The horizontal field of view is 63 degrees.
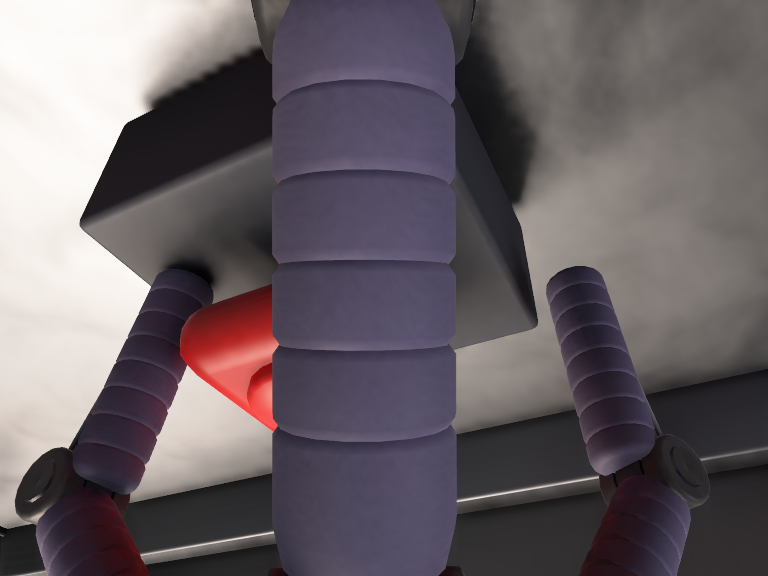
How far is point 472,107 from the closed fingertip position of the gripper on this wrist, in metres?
0.046

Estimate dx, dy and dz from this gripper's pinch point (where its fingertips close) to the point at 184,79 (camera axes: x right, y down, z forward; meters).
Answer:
(-0.047, -0.031, 0.024)

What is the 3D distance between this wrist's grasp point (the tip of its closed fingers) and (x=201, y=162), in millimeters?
34

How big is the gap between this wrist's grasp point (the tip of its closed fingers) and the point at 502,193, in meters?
0.050

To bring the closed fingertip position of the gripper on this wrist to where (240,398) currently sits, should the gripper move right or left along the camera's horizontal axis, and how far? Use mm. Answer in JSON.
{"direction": "left", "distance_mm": 27}

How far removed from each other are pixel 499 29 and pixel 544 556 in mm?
213

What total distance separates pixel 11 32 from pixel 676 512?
0.574 feet

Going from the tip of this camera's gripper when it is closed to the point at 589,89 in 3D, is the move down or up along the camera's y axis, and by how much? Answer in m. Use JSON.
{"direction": "up", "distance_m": 0.029}

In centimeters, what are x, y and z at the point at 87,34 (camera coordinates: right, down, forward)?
(-6.9, -5.9, 14.6)

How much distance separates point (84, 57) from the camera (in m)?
0.151

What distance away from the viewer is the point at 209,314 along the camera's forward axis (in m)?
0.122

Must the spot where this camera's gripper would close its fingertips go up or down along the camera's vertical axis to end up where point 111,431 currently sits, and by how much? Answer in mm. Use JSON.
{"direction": "down", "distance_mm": 48}

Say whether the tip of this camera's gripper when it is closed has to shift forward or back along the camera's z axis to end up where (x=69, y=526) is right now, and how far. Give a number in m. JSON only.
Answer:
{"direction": "back", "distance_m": 0.024}

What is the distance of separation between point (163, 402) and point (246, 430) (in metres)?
0.177

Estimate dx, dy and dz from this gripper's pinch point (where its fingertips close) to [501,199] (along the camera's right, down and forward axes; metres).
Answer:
(0.033, -0.002, 0.031)

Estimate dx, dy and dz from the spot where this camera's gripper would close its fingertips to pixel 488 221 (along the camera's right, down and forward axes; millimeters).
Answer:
(26, 6, 5)

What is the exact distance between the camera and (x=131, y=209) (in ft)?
0.428

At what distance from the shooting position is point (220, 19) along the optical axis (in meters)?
0.143

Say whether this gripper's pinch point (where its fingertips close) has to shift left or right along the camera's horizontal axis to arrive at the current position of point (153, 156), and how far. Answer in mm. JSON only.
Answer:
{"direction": "left", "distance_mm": 48}

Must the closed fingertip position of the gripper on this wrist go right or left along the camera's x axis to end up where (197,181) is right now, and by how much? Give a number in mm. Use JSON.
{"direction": "left", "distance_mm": 34}
